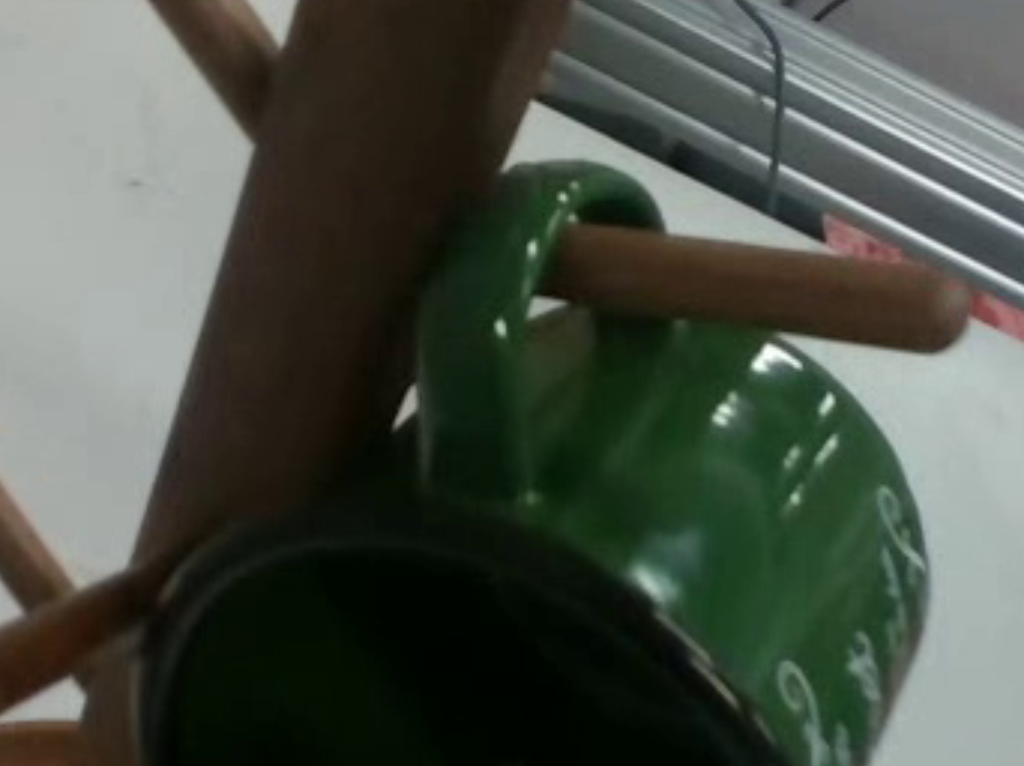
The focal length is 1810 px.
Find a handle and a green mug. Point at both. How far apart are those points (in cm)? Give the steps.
Handle: at (483, 285), depth ≈ 18.8 cm
Green mug: at (624, 578), depth ≈ 18.9 cm
Offset across the image ≈ 3.4 cm
Depth offset = 18.9 - 18.8 = 0.1 cm
Distance = √(offset across the image² + depth offset²) = √(3.4² + 0.1²) = 3.4 cm
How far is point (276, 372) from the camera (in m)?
0.214
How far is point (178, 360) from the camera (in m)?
0.549
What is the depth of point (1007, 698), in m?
0.587
